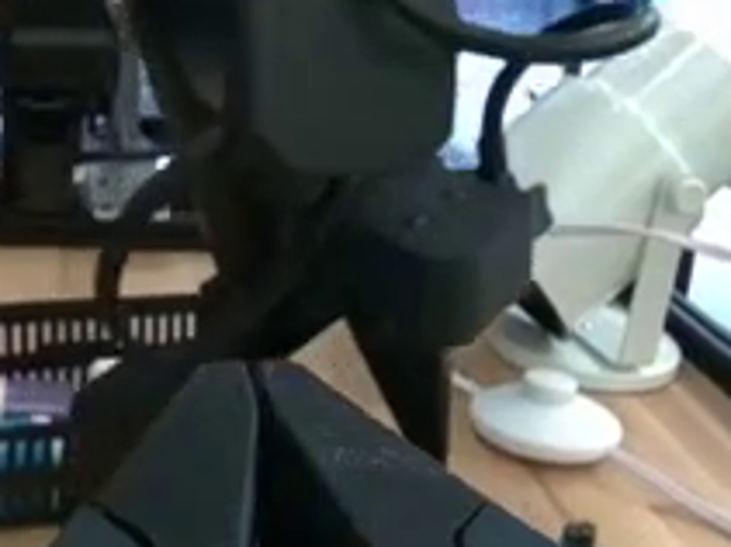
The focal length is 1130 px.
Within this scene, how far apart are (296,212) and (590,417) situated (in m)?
0.26

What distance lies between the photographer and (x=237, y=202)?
349 mm

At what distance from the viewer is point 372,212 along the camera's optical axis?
0.35m

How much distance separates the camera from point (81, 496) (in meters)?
0.44

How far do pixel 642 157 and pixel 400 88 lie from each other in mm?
316

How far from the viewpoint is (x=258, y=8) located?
0.894 ft

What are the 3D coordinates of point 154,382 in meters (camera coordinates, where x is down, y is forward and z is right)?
(0.034, 0.347, -0.066)

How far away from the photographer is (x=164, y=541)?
69mm

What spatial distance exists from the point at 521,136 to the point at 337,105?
1.088 ft

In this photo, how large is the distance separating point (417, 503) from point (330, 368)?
0.52 meters

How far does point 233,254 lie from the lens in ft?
1.20

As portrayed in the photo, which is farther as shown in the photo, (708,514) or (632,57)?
(632,57)

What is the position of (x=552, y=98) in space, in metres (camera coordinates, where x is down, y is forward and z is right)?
(-0.091, 0.606, 0.094)

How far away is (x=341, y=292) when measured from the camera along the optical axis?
36.3cm

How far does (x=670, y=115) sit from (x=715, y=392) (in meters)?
0.15

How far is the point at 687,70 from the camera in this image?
1.968 feet

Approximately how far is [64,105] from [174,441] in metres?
0.63

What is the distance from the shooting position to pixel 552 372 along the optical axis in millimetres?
568

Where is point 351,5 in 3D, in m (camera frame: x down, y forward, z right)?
(-0.067, 0.282, -0.004)
